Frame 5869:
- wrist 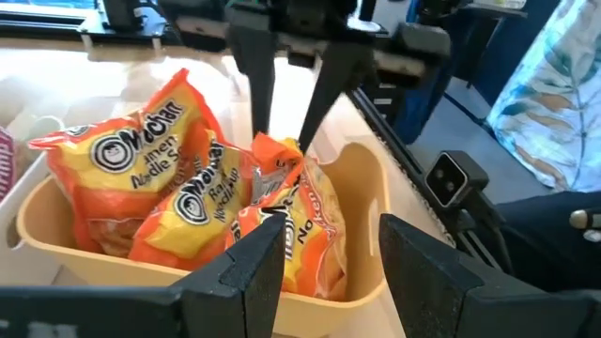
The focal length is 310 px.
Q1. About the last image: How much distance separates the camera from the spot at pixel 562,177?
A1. 181.2 cm

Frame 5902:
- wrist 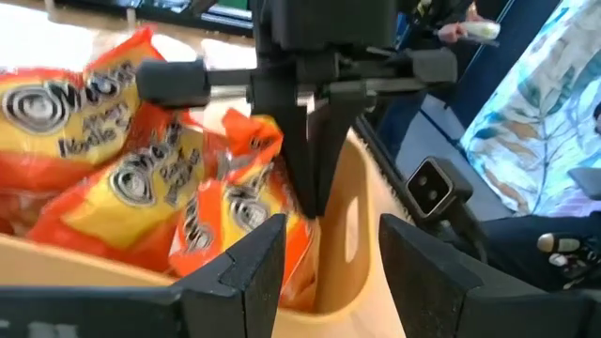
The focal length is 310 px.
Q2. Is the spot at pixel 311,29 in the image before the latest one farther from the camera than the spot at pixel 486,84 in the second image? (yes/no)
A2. no

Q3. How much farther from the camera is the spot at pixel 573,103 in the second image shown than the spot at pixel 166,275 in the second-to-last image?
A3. 164.8 cm

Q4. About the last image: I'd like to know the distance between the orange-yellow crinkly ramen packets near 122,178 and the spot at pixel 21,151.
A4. 4.6 cm

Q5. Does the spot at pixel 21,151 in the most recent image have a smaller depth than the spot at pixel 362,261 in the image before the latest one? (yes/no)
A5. yes

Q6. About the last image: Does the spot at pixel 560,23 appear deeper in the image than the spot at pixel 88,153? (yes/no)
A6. yes

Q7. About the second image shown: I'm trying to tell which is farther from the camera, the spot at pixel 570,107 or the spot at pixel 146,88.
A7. the spot at pixel 570,107

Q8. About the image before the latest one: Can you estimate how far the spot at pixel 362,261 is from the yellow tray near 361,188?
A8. 5.8 cm

